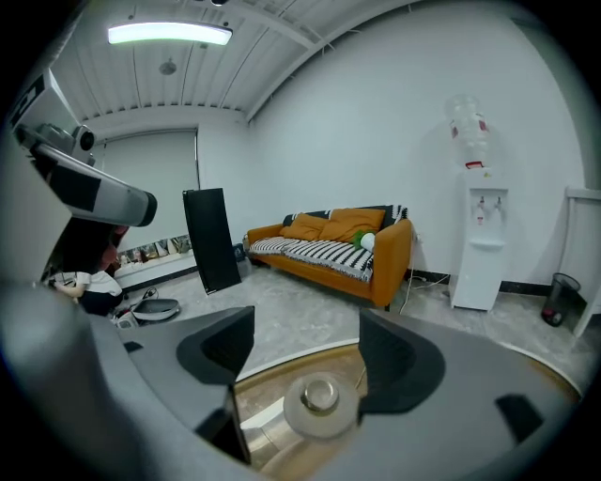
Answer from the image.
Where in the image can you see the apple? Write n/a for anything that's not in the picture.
n/a

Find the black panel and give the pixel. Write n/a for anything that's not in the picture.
(x=211, y=239)

